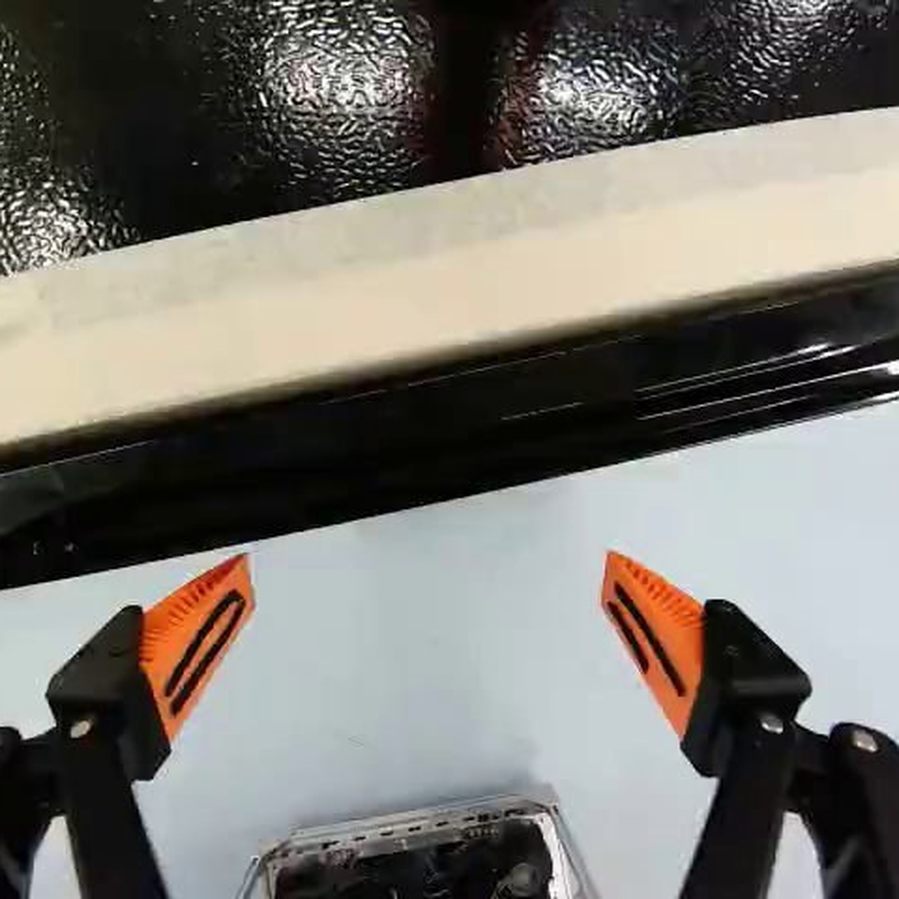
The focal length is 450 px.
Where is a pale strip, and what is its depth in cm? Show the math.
Location: (281, 304)
Opposite edges: (428, 189), (462, 352)
Apparent size = √((462 - 428)² + (352 - 189)²) = 167 px
Real size ≈ 5.0 cm
Depth = focal length · real size / apparent size = 450 · 5.0 / 167 = 13.5 cm
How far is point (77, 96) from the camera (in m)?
0.14
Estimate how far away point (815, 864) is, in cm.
85.6
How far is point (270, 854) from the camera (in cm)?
78.8
